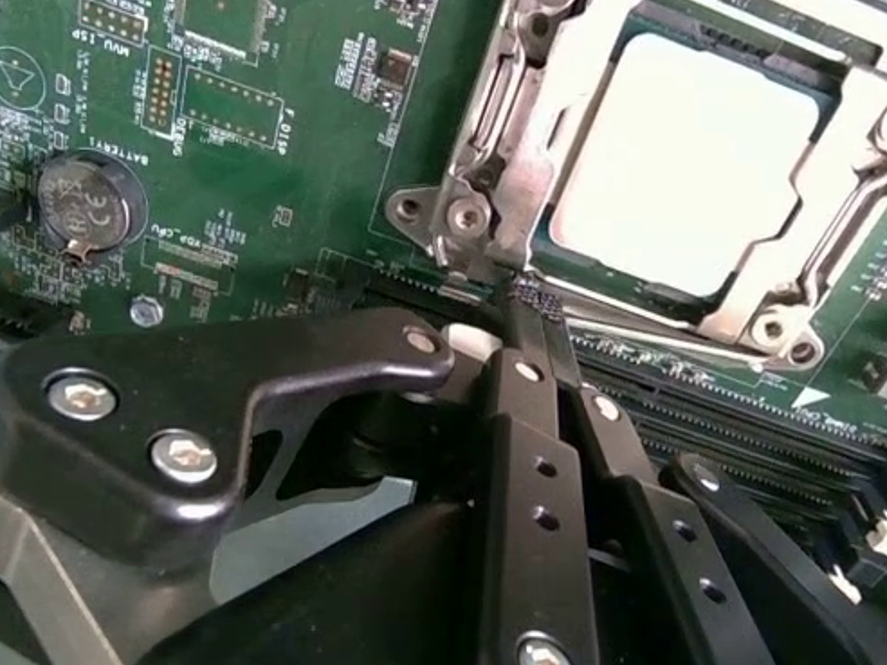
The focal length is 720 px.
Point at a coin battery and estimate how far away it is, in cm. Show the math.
Location: (87, 202)
Opposite edges: (39, 218), (140, 183)
Size in pixels = √((140 − 39)² + (218 − 183)²) = 107 px
Real size ≈ 2.4 cm
Distance from the camera = focal length × real size / size in pixels = 720 × 2.4 / 107 = 16.1 cm
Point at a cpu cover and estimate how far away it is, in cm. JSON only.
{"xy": [514, 103], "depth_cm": 13.5}
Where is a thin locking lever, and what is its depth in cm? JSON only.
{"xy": [694, 348], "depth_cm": 16.1}
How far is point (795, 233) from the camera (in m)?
0.142
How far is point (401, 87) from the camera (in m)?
0.140
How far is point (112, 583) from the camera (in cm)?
6.8
